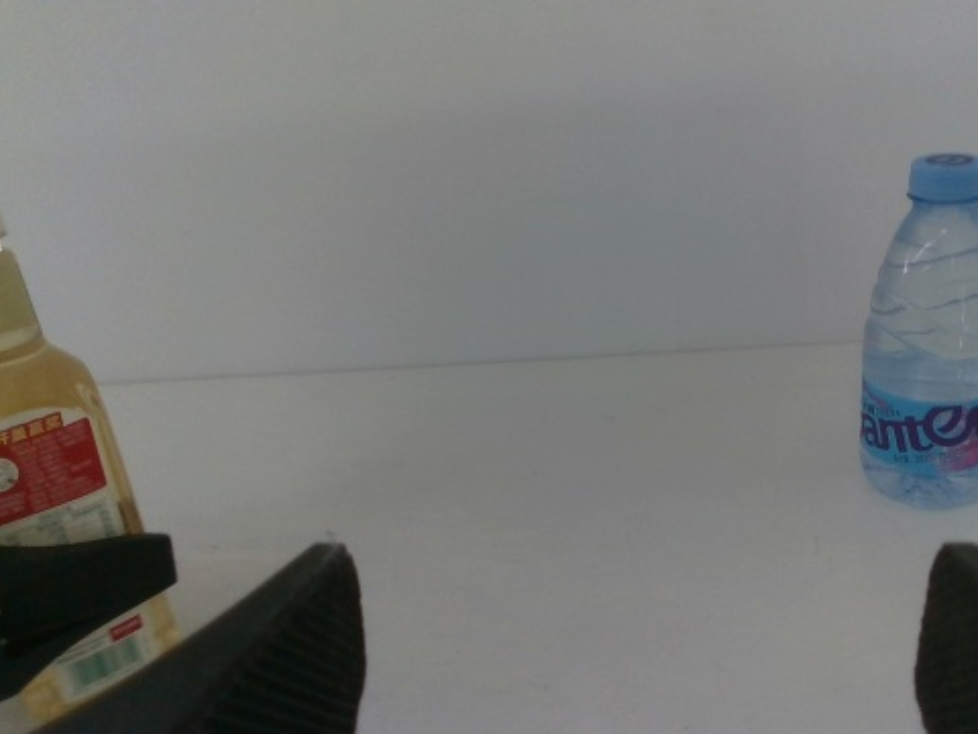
Where does the bottle located at <940, 304> sit, left or right, with respect to the gripper?
right
How far ahead along the tool axis is the bottle located at <940, 304> from the TCP in millimetres? No need to be exact. Number only.
300
